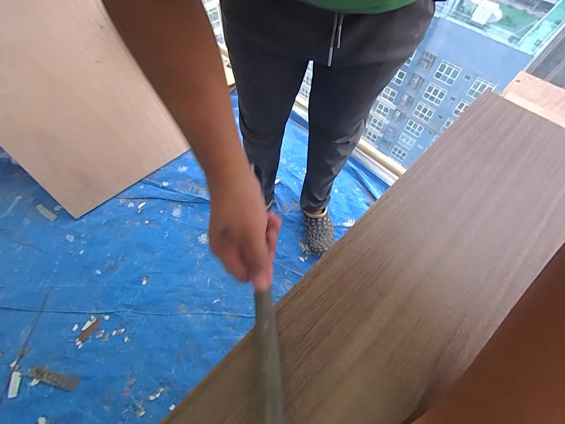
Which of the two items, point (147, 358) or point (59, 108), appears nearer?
point (147, 358)

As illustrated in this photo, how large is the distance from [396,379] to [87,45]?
123.3 centimetres

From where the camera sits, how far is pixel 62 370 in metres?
0.777

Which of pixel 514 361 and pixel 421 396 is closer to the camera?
pixel 514 361

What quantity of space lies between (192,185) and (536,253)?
3.306 feet

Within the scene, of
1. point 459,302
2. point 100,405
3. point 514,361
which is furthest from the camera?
point 100,405

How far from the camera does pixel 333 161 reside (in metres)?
0.762

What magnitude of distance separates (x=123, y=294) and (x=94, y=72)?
0.776 m

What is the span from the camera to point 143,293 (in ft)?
2.845

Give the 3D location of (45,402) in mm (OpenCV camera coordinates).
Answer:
(-687, 552, 745)

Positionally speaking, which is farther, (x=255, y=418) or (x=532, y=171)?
(x=532, y=171)

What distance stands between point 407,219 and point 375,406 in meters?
0.185

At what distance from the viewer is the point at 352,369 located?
0.750 feet

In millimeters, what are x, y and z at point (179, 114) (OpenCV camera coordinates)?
(-110, -104, 276)

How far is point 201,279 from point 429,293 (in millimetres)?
772

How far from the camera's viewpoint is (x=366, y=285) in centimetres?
26.2

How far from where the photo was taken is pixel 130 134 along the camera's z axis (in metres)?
0.986

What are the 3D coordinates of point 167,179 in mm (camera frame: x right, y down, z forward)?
(-468, -134, 1051)

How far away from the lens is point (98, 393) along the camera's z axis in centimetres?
75.3

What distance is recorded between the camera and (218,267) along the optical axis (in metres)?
0.905

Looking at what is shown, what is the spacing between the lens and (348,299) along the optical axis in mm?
256

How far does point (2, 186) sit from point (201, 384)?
1334mm

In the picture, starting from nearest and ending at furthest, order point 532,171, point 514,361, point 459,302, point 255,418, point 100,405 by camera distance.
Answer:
point 514,361, point 255,418, point 459,302, point 532,171, point 100,405
